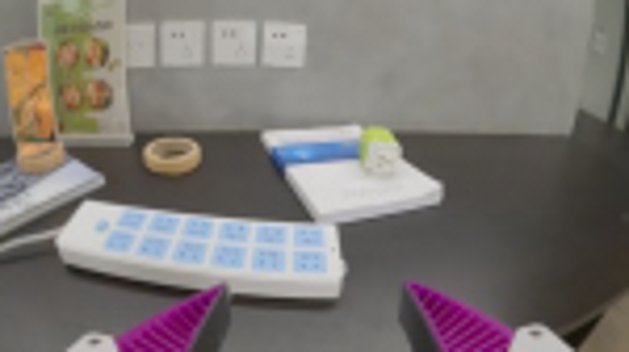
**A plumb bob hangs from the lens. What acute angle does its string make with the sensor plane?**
27°.

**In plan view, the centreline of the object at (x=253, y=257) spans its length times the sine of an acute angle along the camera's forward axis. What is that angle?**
1°.

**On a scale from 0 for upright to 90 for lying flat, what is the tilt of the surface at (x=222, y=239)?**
88°.

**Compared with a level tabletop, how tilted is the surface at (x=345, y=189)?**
1°.

